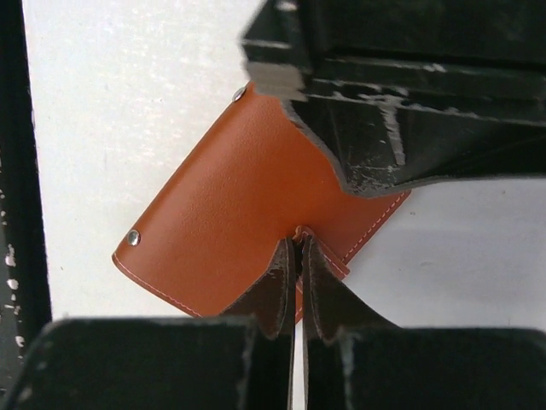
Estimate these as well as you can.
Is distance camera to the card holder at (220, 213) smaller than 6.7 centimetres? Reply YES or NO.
NO
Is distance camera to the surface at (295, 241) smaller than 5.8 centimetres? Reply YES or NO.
NO
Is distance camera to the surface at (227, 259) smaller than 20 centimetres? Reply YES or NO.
YES
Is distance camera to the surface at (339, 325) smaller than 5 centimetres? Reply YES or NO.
NO
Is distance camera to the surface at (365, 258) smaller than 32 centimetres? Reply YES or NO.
YES
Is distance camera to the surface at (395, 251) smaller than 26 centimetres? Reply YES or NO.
YES
